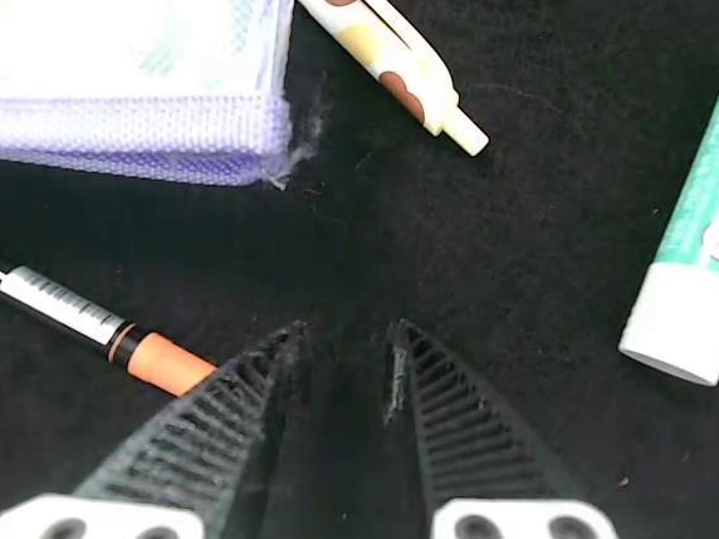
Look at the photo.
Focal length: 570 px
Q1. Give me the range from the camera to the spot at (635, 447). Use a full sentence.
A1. From the viewpoint of this photo, the spot at (635, 447) is 141mm away.

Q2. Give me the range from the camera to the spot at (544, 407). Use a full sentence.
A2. From the viewpoint of this photo, the spot at (544, 407) is 142mm away.

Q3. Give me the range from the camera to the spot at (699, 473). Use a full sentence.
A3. From the viewpoint of this photo, the spot at (699, 473) is 141mm away.

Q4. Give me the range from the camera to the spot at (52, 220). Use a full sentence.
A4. From the viewpoint of this photo, the spot at (52, 220) is 145mm away.

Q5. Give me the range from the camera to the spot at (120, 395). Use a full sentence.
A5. From the viewpoint of this photo, the spot at (120, 395) is 142mm away.

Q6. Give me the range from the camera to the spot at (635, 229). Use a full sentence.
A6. From the viewpoint of this photo, the spot at (635, 229) is 144mm away.

